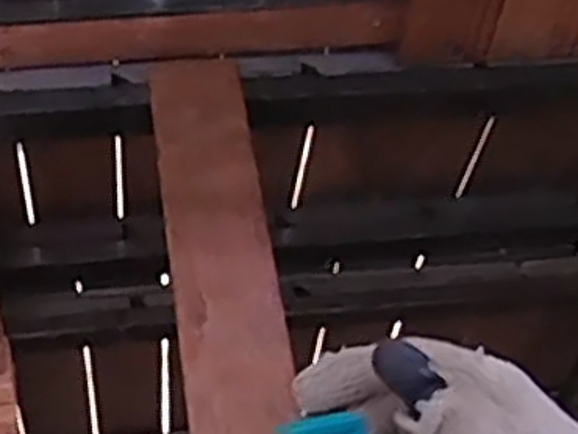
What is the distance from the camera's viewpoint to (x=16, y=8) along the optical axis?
0.665 metres

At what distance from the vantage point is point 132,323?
0.850m

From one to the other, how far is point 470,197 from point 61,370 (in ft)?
1.516

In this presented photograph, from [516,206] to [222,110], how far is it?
0.379 m

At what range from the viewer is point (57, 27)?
0.665m

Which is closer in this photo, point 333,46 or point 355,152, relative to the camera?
point 333,46

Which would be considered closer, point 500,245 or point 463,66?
point 463,66

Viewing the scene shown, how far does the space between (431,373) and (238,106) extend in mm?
298

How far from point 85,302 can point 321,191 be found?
23.4 cm

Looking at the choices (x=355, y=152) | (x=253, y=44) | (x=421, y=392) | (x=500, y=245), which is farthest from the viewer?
(x=500, y=245)

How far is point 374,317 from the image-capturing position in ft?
3.075

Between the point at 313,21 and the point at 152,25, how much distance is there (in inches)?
4.65

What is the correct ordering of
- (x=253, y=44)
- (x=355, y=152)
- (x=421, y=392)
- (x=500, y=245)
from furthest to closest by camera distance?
(x=500, y=245) → (x=355, y=152) → (x=253, y=44) → (x=421, y=392)

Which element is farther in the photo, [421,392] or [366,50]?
[366,50]

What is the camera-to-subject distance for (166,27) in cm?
68.2

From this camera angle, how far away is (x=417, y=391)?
0.420m

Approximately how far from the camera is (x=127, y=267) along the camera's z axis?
860mm

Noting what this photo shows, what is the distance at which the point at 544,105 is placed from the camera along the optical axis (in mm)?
810

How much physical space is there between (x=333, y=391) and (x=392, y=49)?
1.087 feet

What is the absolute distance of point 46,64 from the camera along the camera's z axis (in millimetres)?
673

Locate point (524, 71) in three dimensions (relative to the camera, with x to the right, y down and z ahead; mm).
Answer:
(178, -112, 762)

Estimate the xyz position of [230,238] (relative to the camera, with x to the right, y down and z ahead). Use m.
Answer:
(-0.037, 0.013, 0.606)

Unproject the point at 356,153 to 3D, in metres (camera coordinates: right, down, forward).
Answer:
(0.058, -0.055, 0.854)
